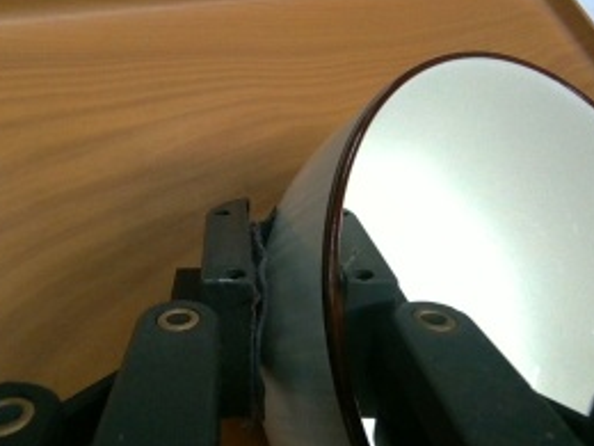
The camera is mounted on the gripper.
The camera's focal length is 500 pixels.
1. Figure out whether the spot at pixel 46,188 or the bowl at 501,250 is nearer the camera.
The spot at pixel 46,188 is the nearer one.
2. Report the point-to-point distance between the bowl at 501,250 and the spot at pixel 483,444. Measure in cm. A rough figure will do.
Straight line: 14 centimeters.
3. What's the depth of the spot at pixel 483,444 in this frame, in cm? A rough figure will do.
5 centimeters, roughly.
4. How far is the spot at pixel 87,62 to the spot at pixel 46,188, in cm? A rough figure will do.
approx 5 centimeters
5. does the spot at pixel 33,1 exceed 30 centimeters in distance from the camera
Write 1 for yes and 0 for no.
0
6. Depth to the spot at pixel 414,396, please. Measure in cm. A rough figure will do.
About 7 centimeters.
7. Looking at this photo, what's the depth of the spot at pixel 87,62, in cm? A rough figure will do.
Somewhere near 15 centimeters.
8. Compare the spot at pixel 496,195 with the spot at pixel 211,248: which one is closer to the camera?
Closer: the spot at pixel 211,248
